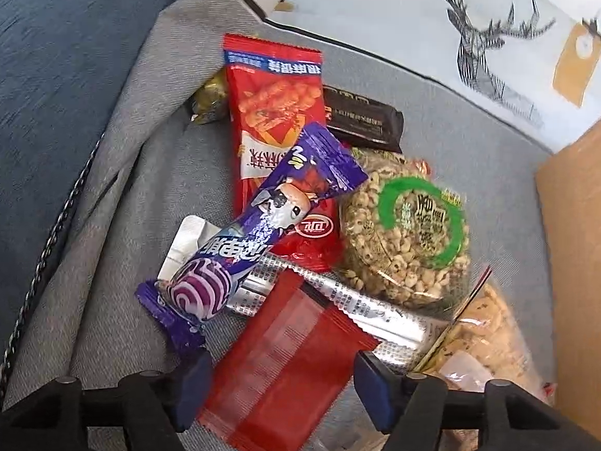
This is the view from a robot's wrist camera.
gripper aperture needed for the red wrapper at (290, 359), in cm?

5.2

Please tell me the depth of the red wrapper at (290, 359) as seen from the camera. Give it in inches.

6.6

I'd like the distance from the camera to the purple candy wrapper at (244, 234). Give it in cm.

16.3

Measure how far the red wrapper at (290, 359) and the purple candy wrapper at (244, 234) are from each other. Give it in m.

0.058

